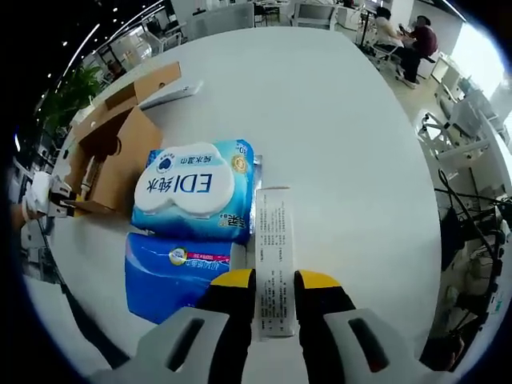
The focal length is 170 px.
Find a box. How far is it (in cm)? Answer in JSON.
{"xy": [276, 319], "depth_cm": 9.8}
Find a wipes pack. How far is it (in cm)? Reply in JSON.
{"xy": [194, 187], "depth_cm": 13.6}
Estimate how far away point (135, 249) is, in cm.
12.9
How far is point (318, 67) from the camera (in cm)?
29.8
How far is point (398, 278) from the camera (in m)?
0.144
